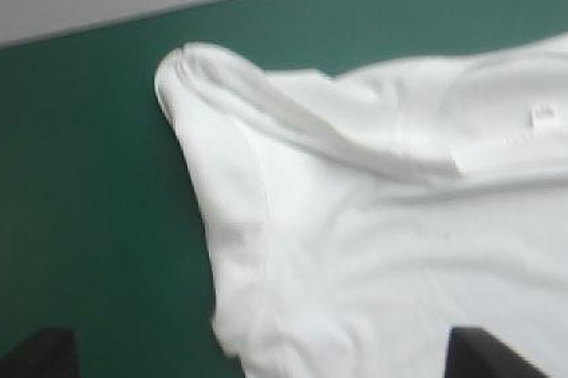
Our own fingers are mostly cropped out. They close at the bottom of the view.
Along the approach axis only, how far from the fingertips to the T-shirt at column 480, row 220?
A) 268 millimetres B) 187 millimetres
A)
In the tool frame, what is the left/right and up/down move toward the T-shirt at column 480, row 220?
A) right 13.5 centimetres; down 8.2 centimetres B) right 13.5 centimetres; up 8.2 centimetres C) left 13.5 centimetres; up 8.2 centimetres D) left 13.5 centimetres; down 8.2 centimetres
A)
